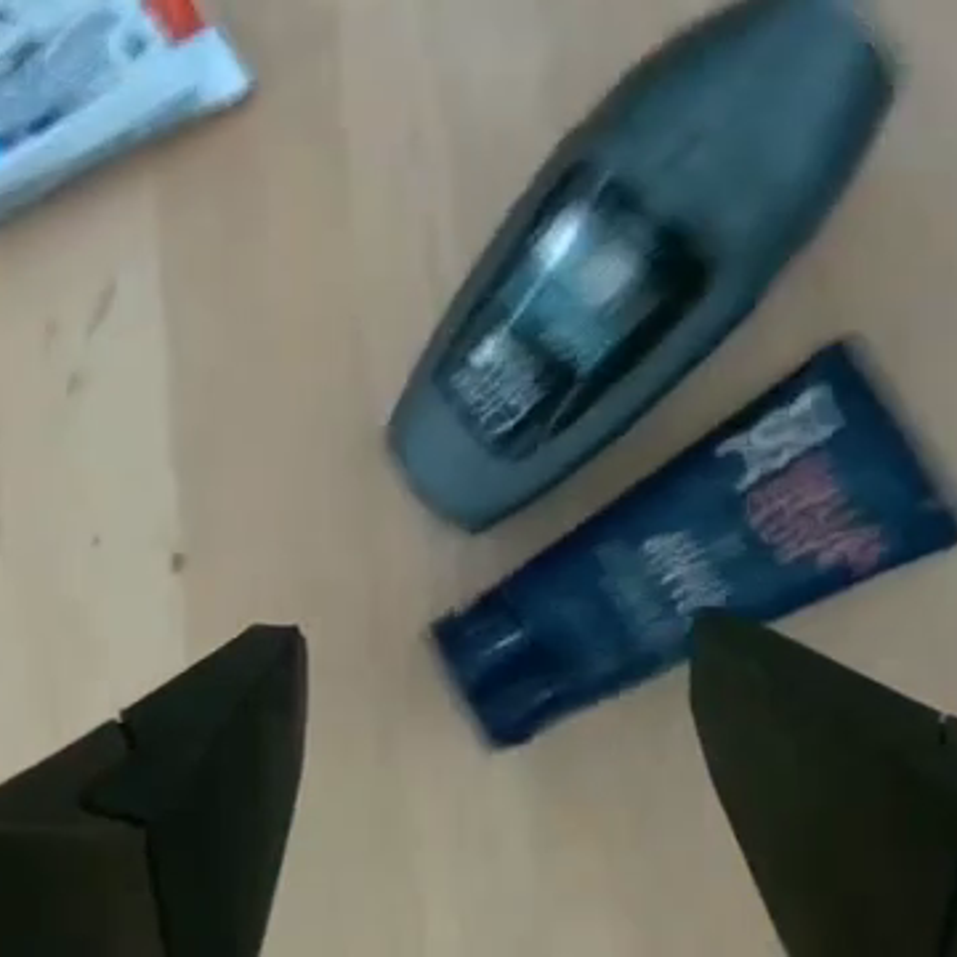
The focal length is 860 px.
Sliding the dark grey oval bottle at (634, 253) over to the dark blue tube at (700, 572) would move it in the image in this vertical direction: down.
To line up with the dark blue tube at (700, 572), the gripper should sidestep right.
